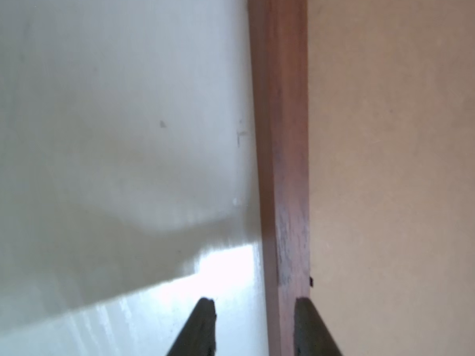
The brown board @ 472,28 lies ahead of the gripper tips, along the gripper axis, by 0.082 m.
To line the gripper up with the brown board @ 472,28, it should move 0.109 m right and 0.085 m up.
